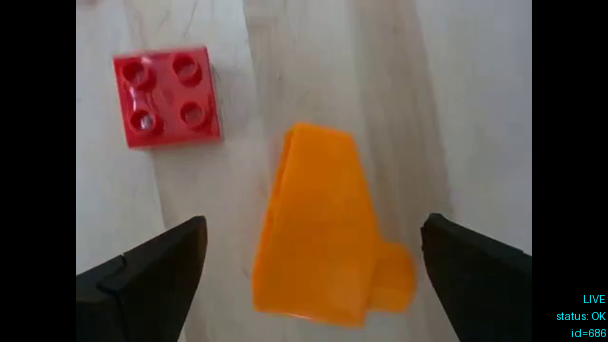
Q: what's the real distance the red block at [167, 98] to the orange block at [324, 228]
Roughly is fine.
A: 7cm
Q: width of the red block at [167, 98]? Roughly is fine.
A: 3cm
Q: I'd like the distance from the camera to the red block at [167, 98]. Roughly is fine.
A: 10cm
